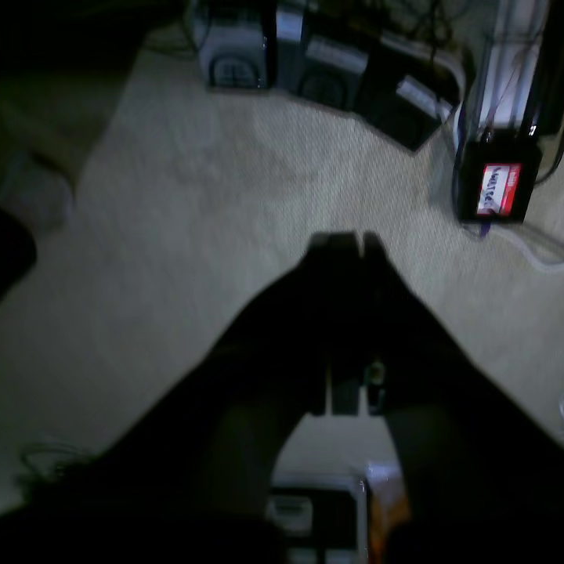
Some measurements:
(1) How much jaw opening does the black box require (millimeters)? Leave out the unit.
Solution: 106
